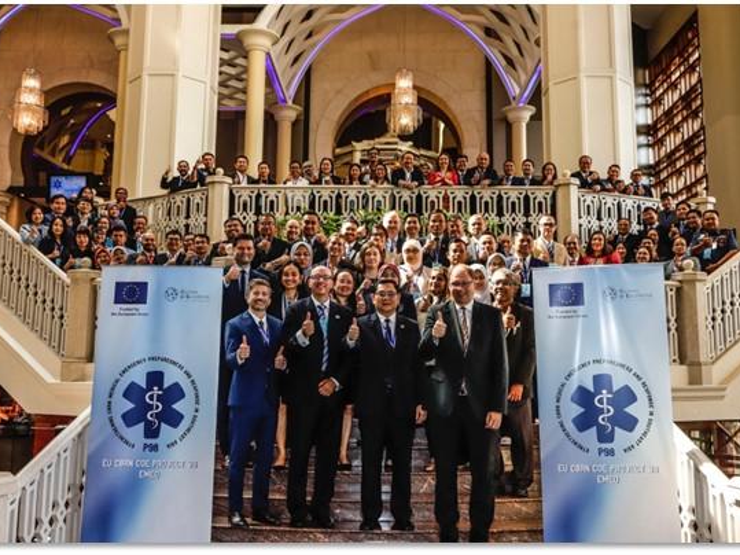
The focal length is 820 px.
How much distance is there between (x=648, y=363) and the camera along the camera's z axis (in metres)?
4.44

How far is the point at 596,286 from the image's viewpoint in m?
4.53

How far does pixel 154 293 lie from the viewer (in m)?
4.59

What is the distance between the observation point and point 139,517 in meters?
4.35

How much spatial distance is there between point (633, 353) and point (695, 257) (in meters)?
3.14

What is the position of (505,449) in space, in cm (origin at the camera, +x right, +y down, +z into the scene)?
(90, 114, 545)

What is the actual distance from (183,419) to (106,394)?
44cm

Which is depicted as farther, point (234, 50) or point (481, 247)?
point (234, 50)

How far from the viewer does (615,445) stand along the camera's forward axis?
435cm

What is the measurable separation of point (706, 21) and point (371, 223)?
7218 millimetres

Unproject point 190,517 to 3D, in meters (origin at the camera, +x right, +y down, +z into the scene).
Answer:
(-0.96, 1.27, 4.36)

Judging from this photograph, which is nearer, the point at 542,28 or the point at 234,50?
the point at 542,28

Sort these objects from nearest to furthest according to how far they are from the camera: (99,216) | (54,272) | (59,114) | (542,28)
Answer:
1. (54,272)
2. (99,216)
3. (542,28)
4. (59,114)

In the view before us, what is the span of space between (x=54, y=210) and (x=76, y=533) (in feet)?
13.2

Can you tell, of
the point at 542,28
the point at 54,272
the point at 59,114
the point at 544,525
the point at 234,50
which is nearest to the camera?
the point at 544,525

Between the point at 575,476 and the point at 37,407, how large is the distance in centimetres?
442

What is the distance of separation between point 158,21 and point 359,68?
676 centimetres

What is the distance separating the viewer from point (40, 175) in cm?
1794

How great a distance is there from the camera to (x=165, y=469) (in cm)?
440

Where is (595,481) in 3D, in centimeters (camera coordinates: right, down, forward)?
(119, 108, 434)

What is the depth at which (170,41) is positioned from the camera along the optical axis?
11298 millimetres

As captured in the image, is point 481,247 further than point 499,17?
No

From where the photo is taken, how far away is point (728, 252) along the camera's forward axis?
24.1ft
